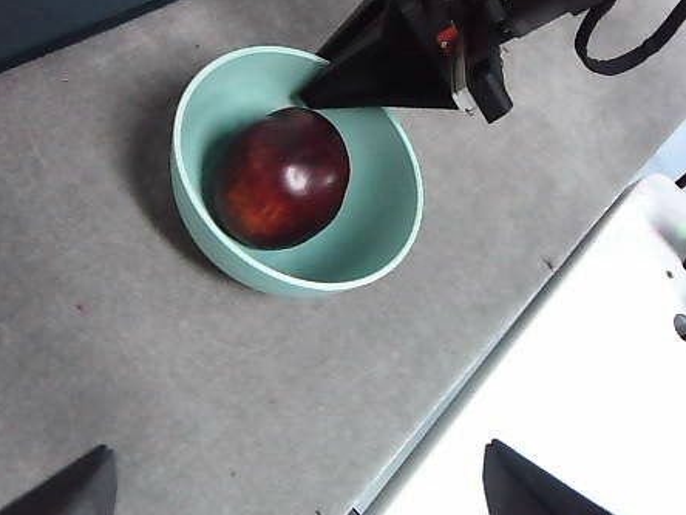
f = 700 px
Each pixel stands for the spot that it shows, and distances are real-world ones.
If I drew a straight line from the spot at (646, 101) to the spot at (473, 132), how long would it be? Roughly 19 centimetres.
quick q: the spot at (473, 132) under 20 centimetres from the cam? No.
I'd like the distance from the camera to the spot at (465, 501). Roughly 35 centimetres.
Work out how far the spot at (651, 229) is from the camera's viewpoint. Roughly 50 centimetres.
Calculate the distance from the spot at (651, 229) to the spot at (13, 382). Roughly 42 centimetres.
